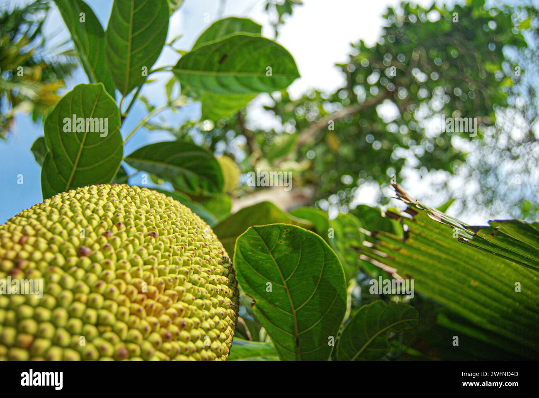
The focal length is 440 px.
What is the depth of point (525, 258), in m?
0.328
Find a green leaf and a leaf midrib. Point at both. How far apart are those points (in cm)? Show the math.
Green leaf: at (293, 288), depth ≈ 35.1 cm
Leaf midrib: at (289, 297), depth ≈ 35.2 cm
Gap across the image ≈ 0.8 cm
Depth gap = 35.2 - 35.1 = 0.1 cm
Distance = sqrt(gap across the image^2 + depth gap^2) = sqrt(0.8^2 + 0.1^2) = 0.8 cm
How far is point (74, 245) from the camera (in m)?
0.302
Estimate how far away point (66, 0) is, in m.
0.424
